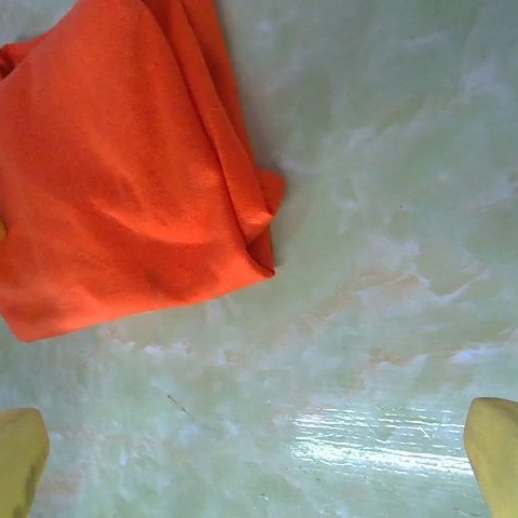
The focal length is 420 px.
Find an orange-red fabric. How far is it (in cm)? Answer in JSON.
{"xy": [104, 142], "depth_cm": 21.5}
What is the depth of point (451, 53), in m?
0.151
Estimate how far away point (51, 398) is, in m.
0.336
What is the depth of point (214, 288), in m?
0.210
